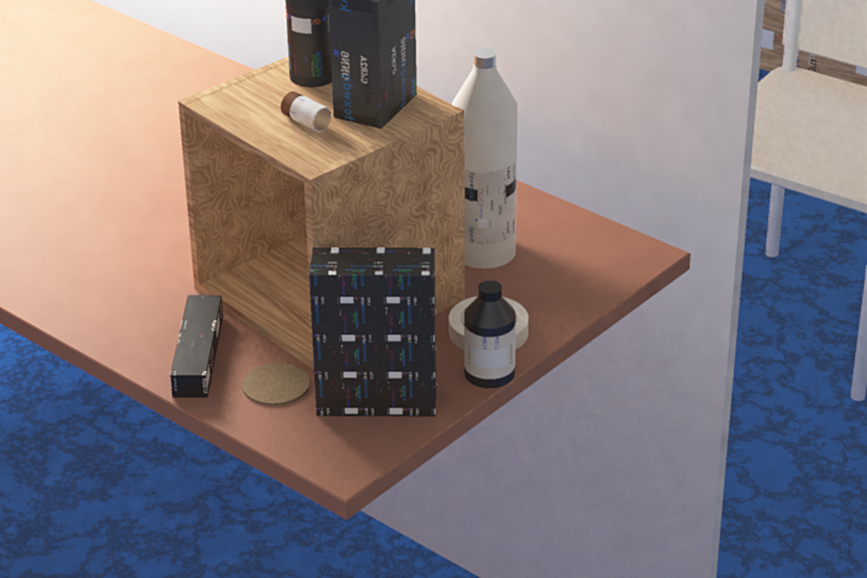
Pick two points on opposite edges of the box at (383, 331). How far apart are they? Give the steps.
Physical size ≈ 15.1 cm
Endpoints: (312, 331), (435, 331)
Size in pixels = 435 − 312 = 123 px
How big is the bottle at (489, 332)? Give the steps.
Physical size ≈ 14.2 cm
Endpoints: (489, 280), (489, 387)
Size in pixels = 387 − 280 = 107 px
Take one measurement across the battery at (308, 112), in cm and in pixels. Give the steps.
Physical size ≈ 6.7 cm
Endpoints: (283, 100), (329, 123)
Size in pixels = √((329 − 283)² + (123 − 100)²) = 51 px
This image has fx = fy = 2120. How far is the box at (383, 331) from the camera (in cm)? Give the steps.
Distance = focal length × physical size / size in pixels = 2120 × 15.1 / 123 = 260.3 cm
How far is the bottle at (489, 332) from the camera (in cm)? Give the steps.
Distance = focal length × physical size / size in pixels = 2120 × 14.2 / 107 = 281.3 cm
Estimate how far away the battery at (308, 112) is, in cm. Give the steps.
Distance = focal length × physical size / size in pixels = 2120 × 6.7 / 51 = 278.5 cm
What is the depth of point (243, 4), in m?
3.54
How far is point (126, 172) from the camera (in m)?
3.15
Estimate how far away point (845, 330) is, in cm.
442.6
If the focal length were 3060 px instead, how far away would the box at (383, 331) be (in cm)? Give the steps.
Distance = focal length × physical size / size in pixels = 3060 × 15.1 / 123 = 375.7 cm
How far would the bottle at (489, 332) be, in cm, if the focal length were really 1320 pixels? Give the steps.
Distance = focal length × physical size / size in pixels = 1320 × 14.2 / 107 = 175.2 cm
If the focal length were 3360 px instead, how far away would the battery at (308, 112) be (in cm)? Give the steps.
Distance = focal length × physical size / size in pixels = 3360 × 6.7 / 51 = 441.4 cm
